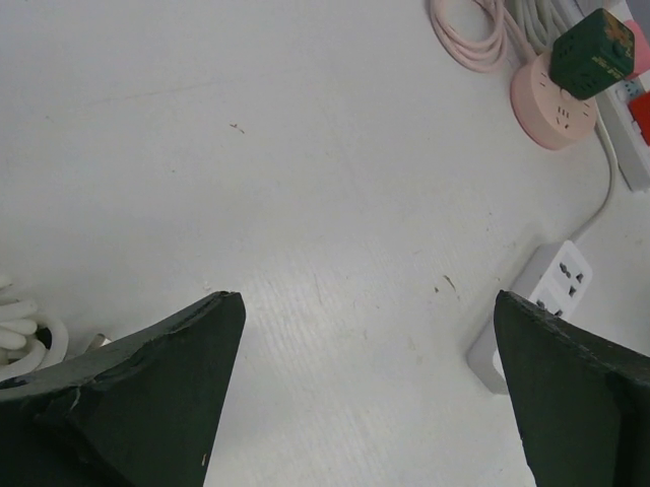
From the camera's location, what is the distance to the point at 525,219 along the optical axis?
42.9 cm

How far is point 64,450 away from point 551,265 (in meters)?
0.406

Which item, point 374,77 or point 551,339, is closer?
point 551,339

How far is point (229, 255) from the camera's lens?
0.317 meters

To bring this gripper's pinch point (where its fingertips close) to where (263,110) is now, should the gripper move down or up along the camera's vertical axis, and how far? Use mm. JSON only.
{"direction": "up", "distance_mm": 124}

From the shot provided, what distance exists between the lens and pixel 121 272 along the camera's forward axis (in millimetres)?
291

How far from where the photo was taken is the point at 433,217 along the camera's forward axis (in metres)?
0.389

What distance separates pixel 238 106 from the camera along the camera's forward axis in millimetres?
344

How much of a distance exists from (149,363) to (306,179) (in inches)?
10.64

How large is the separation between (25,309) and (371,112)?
28.6 centimetres

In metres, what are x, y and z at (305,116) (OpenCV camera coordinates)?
(-0.015, -0.104, 0.364)

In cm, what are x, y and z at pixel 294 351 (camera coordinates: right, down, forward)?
(-2.1, 7.8, 31.9)

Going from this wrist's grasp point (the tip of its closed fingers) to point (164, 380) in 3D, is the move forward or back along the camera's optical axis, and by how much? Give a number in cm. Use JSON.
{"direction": "back", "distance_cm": 5.0}

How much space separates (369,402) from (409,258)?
12.2 centimetres

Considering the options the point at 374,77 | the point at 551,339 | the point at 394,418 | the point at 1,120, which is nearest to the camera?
the point at 551,339

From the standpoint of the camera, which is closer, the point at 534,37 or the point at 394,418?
the point at 394,418

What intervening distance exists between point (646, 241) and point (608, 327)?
0.453ft

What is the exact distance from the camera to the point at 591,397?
78 millimetres

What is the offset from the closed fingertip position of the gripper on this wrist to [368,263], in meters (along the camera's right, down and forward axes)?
(0.021, -0.004, 0.207)

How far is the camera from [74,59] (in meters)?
0.310

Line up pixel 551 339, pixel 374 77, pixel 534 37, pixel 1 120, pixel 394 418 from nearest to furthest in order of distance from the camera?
pixel 551 339 → pixel 1 120 → pixel 394 418 → pixel 374 77 → pixel 534 37

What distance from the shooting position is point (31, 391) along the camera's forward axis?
0.071 meters

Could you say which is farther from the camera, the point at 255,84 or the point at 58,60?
the point at 255,84

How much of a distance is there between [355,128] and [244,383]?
223mm

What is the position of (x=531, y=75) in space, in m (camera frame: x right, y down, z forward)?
(0.214, -0.175, 0.437)

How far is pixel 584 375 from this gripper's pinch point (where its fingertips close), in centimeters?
7.8

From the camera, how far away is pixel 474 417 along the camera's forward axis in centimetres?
36.0
